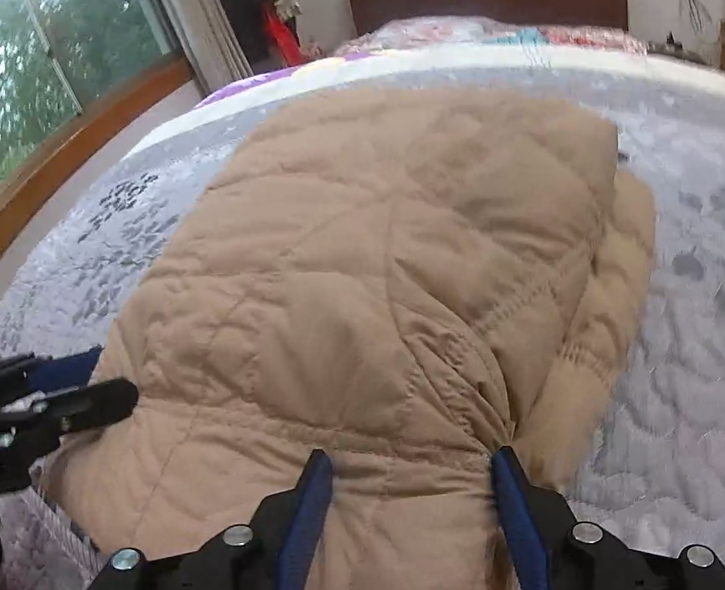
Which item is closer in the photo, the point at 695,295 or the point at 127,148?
the point at 695,295

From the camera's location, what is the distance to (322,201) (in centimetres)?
17.7

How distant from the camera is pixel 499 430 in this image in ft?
0.359

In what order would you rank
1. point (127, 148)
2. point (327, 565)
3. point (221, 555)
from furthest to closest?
1. point (127, 148)
2. point (327, 565)
3. point (221, 555)

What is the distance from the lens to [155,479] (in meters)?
0.128

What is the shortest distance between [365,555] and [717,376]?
0.174 m

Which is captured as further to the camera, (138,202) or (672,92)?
(138,202)

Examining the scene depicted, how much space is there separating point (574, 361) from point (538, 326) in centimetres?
2.3

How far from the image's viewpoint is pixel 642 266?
15.1 cm

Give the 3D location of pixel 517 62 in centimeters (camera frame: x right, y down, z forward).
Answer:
(21.8, -36.6, 50.6)

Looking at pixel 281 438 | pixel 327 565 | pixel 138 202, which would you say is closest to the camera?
pixel 327 565

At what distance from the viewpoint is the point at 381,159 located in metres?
0.183

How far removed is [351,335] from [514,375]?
53 mm

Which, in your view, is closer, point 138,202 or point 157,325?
point 157,325

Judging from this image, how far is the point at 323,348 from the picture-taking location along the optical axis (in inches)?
5.08

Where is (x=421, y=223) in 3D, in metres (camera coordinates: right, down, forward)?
(0.022, -0.027, 0.149)

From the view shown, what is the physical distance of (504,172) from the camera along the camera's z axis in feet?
0.505

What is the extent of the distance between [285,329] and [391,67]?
2.050 ft

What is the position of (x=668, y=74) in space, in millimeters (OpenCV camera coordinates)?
(440, -368, 412)

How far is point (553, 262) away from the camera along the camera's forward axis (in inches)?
5.41

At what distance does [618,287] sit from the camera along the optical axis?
0.473ft

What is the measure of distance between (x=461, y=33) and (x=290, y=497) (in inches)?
94.86

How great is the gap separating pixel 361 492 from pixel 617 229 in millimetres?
160
